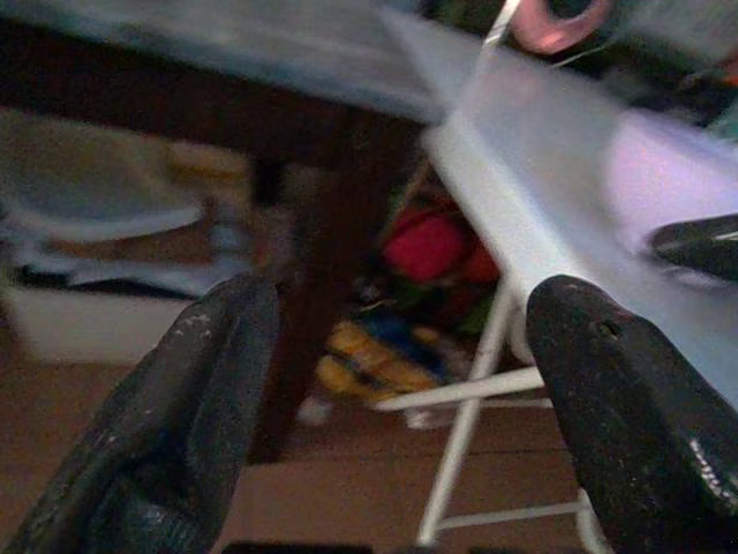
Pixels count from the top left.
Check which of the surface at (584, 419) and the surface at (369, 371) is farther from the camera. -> the surface at (369, 371)
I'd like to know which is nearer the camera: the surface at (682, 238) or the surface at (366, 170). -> the surface at (682, 238)
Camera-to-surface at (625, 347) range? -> 70mm
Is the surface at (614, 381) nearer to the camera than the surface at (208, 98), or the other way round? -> the surface at (614, 381)
